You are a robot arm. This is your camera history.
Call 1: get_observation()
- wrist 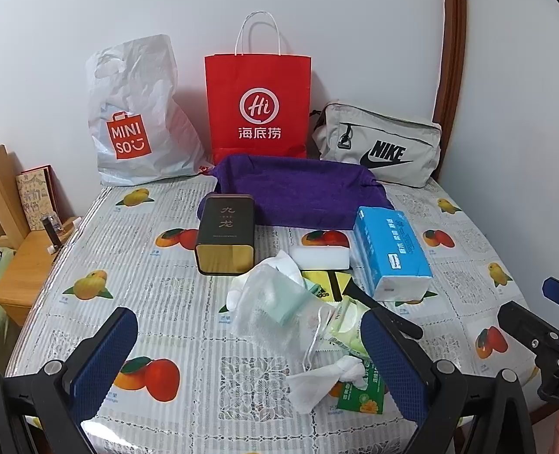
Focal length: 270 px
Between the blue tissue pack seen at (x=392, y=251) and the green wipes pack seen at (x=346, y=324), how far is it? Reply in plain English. Between the green wipes pack seen at (x=346, y=324) and the blue tissue pack seen at (x=392, y=251), the distance is 13.3 cm.
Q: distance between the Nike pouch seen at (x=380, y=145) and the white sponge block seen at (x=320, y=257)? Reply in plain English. distance from the Nike pouch seen at (x=380, y=145) to the white sponge block seen at (x=320, y=257) is roughly 39.0 cm
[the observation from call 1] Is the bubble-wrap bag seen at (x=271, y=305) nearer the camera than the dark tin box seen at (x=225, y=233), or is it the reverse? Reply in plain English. Depth-wise, of the bubble-wrap bag seen at (x=271, y=305) and the dark tin box seen at (x=225, y=233), the nearer is the bubble-wrap bag.
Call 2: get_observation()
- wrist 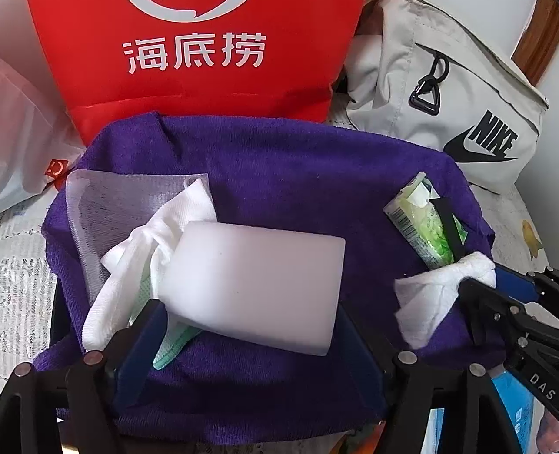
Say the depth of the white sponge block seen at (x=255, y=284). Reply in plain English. Looking through the camera, the white sponge block seen at (x=255, y=284) is about 11.0 cm away.
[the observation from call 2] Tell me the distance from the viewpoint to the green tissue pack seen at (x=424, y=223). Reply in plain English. The camera depth at the green tissue pack seen at (x=424, y=223) is 19.5 cm.
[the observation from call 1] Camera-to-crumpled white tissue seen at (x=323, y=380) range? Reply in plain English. The estimated depth of the crumpled white tissue seen at (x=323, y=380) from the camera is 24.8 cm.
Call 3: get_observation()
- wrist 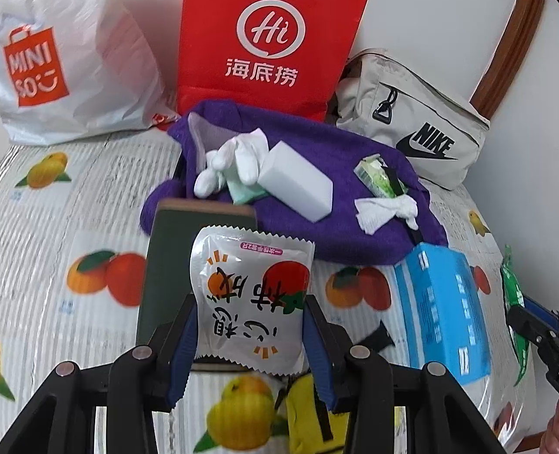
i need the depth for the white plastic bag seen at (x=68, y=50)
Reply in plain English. The depth of the white plastic bag seen at (x=68, y=50) is 15.4 cm.
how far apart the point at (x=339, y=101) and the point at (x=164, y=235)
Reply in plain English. Measured in 3D, the distance from the point at (x=339, y=101) to the point at (x=164, y=235) is 37.2 cm.
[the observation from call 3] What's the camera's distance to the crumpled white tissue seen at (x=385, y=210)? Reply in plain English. The range from the camera to the crumpled white tissue seen at (x=385, y=210) is 32.5 cm.
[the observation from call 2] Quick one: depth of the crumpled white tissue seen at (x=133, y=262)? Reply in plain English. The crumpled white tissue seen at (x=133, y=262) is at a depth of 11.0 cm.
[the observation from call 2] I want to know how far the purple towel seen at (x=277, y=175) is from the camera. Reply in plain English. The purple towel seen at (x=277, y=175) has a depth from the camera of 21.2 cm.
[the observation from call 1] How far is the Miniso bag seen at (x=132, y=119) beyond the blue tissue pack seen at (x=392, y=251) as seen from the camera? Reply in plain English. The front-to-back separation from the blue tissue pack seen at (x=392, y=251) back to the Miniso bag seen at (x=132, y=119) is 7.2 cm.
